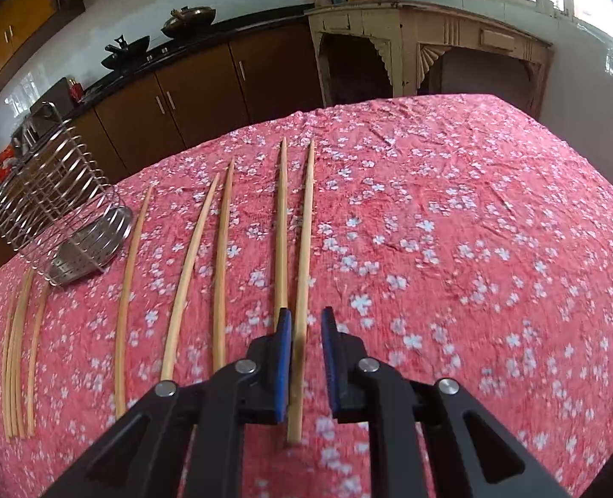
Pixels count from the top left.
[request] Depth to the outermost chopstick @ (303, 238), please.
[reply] ~18.2cm
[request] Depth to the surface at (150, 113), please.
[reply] ~101.8cm
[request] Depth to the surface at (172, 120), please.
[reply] ~110.0cm
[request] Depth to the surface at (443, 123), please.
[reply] ~28.1cm
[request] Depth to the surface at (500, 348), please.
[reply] ~11.2cm
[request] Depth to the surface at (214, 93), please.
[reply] ~107.8cm
